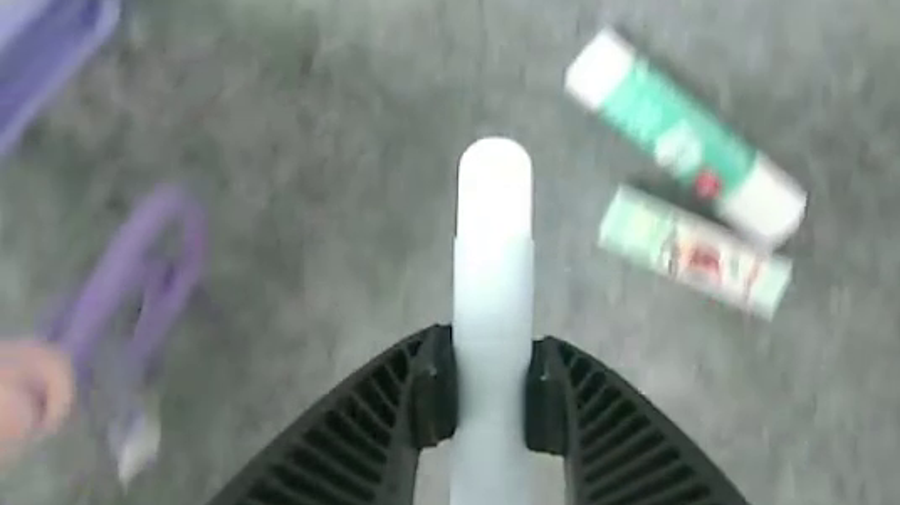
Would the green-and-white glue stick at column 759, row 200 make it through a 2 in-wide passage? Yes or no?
yes
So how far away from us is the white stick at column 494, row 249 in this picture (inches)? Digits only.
4.7
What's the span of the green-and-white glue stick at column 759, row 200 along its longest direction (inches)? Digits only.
3.3
